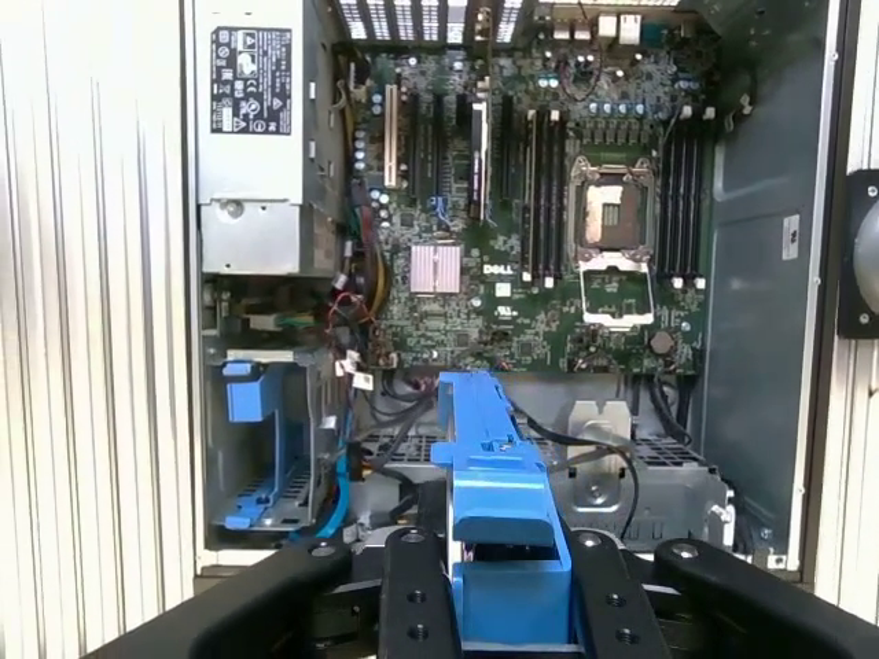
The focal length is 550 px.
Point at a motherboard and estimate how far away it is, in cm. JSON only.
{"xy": [526, 191], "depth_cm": 48.7}
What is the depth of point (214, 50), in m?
0.337
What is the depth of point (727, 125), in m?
0.471
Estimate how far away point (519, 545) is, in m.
0.105
